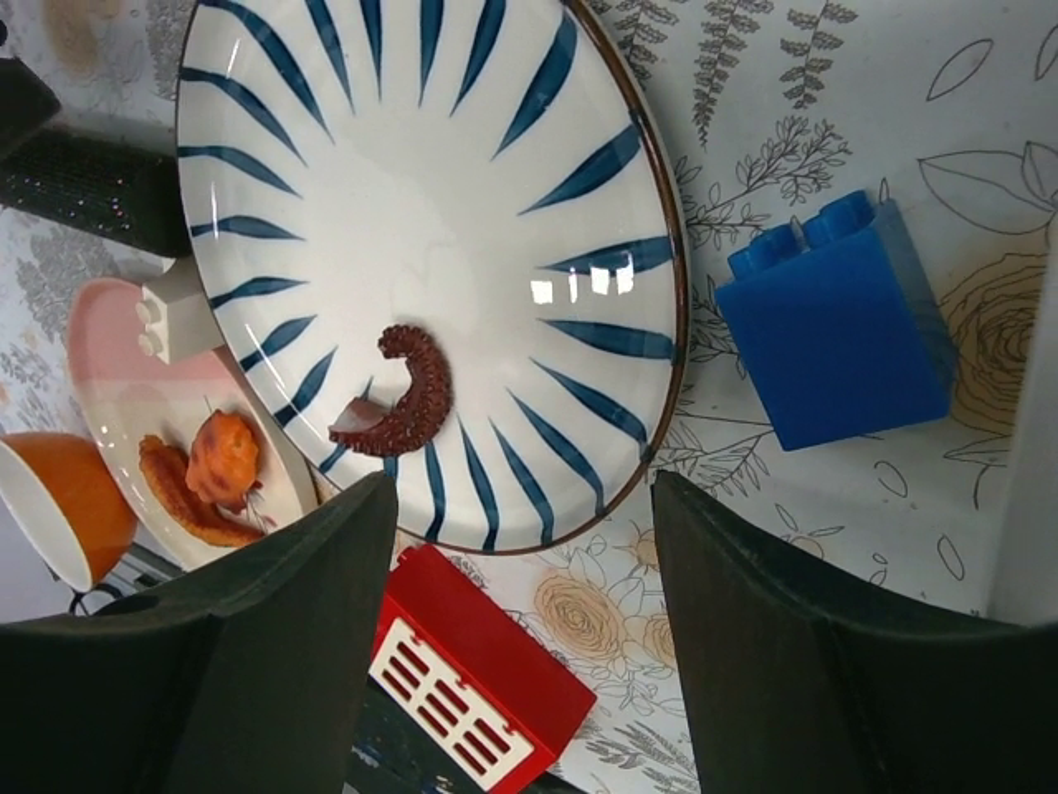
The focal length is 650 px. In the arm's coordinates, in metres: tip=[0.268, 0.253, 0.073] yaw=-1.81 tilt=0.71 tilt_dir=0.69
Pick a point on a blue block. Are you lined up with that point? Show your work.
Blue block: at (835, 323)
Where the gripper would land if lowered straight down: (622, 407)
Offset right in the picture ≈ 0.053 m
Offset up in the picture ≈ 0.043 m
Picture right, in the arm's axes = (cos(yaw), sin(yaw)) = (cos(-1.81), sin(-1.81)) = (-0.237, -0.972)
Picture up, in the arm's axes = (-sin(yaw), cos(yaw)) = (0.972, -0.237)
Move = offset right · picture right + offset up · picture up = 0.053 · (-0.237, -0.972) + 0.043 · (0.972, -0.237) = (0.029, -0.062) m
Goal = tip + move = (0.268, 0.253) + (0.029, -0.062) = (0.297, 0.191) m
Distance to move = √(0.029² + (-0.062)²) = 0.068 m
Lined up (within 0.02 m)? 0.068 ≥ 0.02, so no
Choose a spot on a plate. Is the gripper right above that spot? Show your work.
Plate: at (438, 166)
Where the gripper would land if lowered straight down: (622, 407)
Offset right in the picture ≈ -0.065 m
Offset up in the picture ≈ 0.061 m
Picture right, in the arm's axes = (cos(yaw), sin(yaw)) = (cos(-1.81), sin(-1.81)) = (-0.237, -0.972)
Picture up, in the arm's axes = (-sin(yaw), cos(yaw)) = (0.972, -0.237)
Move = offset right · picture right + offset up · picture up = -0.065 · (-0.237, -0.972) + 0.061 · (0.972, -0.237) = (0.075, 0.049) m
Goal = tip + move = (0.268, 0.253) + (0.075, 0.049) = (0.343, 0.302) m
Distance to move = √(0.075² + 0.049²) = 0.090 m
Lined up (within 0.02 m)? 0.090 ≥ 0.02, so no
